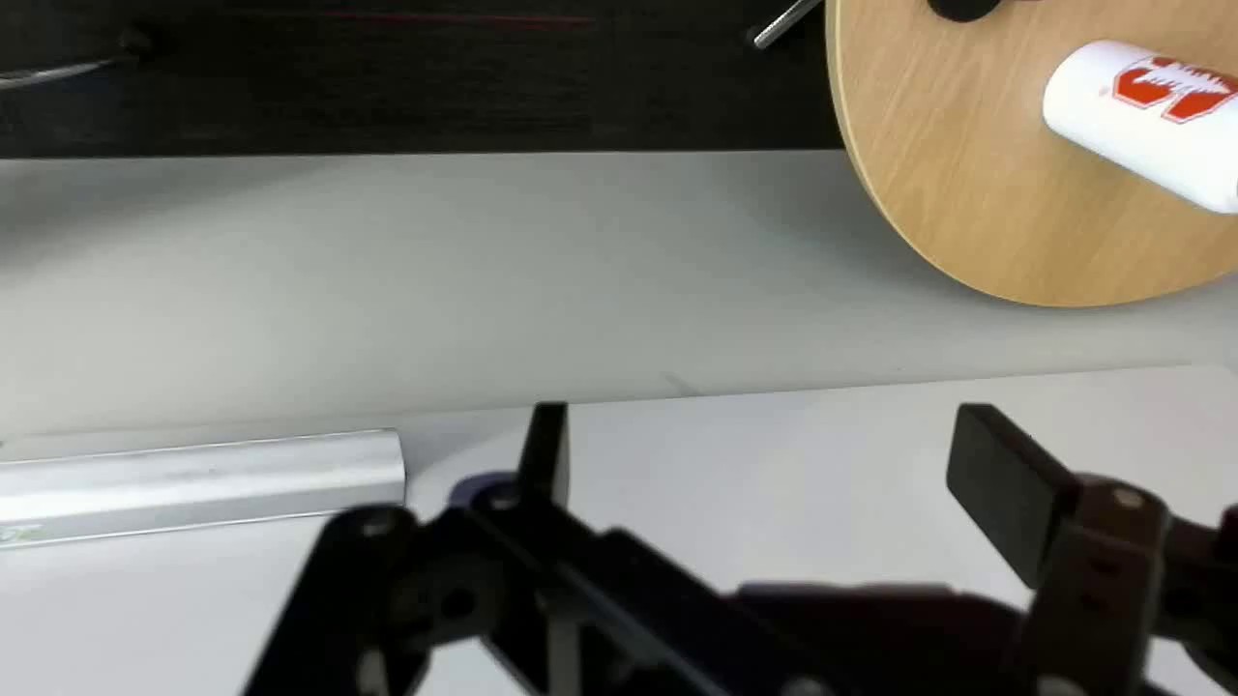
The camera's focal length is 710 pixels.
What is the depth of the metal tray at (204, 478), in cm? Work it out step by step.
Actual size ≈ 6.1 cm
Edges: (197, 446), (204, 524)
Size in pixels = √((204 − 197)² + (524 − 446)²) = 78 px
Depth = focal length × actual size ÷ size in pixels = 710 × 6.1 ÷ 78 = 55.5 cm
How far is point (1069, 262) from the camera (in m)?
0.803
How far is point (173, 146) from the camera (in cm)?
126.1
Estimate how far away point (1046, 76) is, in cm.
67.4
